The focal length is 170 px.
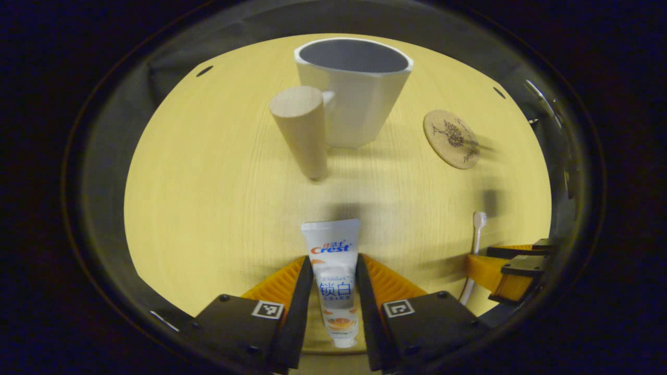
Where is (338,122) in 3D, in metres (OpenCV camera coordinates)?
(0.004, -0.058, 0.116)

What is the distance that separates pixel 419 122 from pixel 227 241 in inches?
10.50

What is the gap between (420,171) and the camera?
0.508 ft

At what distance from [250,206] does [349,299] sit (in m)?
0.134

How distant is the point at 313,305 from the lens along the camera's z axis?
0.128m

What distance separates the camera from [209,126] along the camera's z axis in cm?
16.8

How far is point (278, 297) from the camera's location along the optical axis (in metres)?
0.078

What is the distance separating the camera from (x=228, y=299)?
6.1 centimetres

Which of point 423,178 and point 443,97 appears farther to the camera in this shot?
point 443,97

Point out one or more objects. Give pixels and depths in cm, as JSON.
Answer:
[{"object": "toothpaste", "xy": [333, 276], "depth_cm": 11.7}, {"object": "cup", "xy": [359, 94], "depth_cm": 8.1}]

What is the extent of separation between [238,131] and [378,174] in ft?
0.553

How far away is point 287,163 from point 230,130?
9.8cm

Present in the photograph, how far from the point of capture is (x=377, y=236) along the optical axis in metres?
0.144

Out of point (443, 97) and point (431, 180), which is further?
point (443, 97)

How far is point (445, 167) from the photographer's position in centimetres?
15.6

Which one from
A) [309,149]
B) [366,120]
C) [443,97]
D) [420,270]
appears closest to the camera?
[309,149]

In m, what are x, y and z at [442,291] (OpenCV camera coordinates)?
(0.062, 0.066, 0.062)

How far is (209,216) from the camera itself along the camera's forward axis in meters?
0.148
